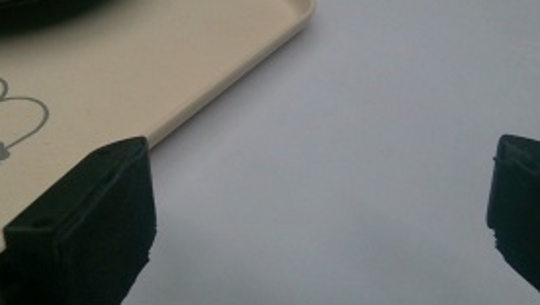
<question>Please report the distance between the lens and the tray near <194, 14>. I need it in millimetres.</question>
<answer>It's roughly 249 millimeters from the lens.</answer>
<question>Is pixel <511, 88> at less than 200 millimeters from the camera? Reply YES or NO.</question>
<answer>NO</answer>
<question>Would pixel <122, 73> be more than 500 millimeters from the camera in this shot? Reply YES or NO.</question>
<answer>NO</answer>
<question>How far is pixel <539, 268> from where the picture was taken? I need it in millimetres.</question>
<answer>Roughly 80 millimeters.</answer>
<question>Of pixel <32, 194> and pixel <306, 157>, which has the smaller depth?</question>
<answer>The nearer one is pixel <32, 194>.</answer>
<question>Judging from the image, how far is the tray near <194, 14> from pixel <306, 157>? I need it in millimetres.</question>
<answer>I'd say 119 millimeters.</answer>
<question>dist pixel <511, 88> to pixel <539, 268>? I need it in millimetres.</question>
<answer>About 220 millimeters.</answer>
